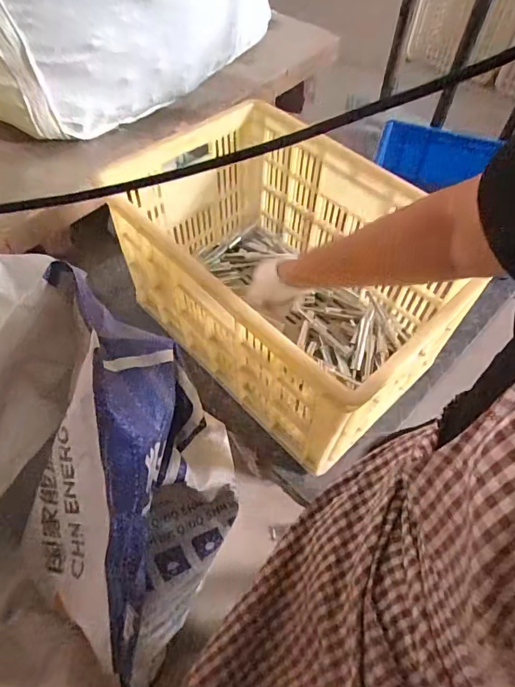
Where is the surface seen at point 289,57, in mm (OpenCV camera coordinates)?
(95, -841, 1289)

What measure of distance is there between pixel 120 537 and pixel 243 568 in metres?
0.435

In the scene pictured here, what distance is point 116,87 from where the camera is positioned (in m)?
1.008

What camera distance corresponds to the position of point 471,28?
1.030 meters

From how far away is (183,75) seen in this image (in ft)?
3.837

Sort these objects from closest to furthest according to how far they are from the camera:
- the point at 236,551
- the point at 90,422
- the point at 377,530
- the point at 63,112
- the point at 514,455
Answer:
the point at 514,455, the point at 377,530, the point at 90,422, the point at 236,551, the point at 63,112

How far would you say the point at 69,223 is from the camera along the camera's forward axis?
37.92 inches

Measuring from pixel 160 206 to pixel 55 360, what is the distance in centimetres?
31.8

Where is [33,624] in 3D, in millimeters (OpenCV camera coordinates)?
(-229, 287, 448)

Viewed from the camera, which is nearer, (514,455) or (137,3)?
(514,455)

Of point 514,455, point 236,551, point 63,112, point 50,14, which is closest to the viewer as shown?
point 514,455

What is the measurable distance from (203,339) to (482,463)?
0.498m

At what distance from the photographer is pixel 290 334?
786 millimetres

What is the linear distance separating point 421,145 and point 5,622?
106.1 cm

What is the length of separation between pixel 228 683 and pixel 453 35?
193.1 centimetres

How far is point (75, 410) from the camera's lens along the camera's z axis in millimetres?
368

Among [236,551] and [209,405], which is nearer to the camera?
[209,405]

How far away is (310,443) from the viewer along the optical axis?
56.7cm

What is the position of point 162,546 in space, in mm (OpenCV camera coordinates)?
(-125, 267, 577)

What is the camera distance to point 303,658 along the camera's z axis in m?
0.295

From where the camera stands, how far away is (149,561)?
1.862 ft

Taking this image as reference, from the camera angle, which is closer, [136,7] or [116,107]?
[136,7]

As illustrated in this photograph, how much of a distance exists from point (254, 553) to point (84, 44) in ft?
3.538
